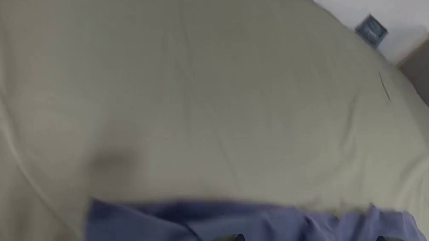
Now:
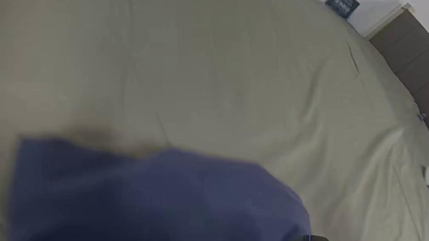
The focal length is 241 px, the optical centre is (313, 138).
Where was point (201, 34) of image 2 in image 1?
[249, 65]
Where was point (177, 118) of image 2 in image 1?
[234, 145]
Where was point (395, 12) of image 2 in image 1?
[422, 39]
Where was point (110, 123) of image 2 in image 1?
[172, 147]
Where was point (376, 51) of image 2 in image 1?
[405, 79]
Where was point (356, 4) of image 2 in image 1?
[384, 31]
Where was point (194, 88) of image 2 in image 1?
[247, 118]
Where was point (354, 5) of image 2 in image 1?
[382, 33]
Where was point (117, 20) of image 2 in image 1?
[171, 48]
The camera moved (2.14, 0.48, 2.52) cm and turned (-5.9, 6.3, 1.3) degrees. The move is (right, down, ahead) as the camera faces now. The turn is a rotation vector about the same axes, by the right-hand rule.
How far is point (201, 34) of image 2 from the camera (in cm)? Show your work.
Match in image 1: (249, 65)
Lens distortion: too large to triangulate
Depth by eye ≈ 29.4 cm
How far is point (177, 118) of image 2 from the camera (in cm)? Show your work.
Match in image 1: (234, 145)
Lens distortion: too large to triangulate
Depth by eye ≈ 21.0 cm
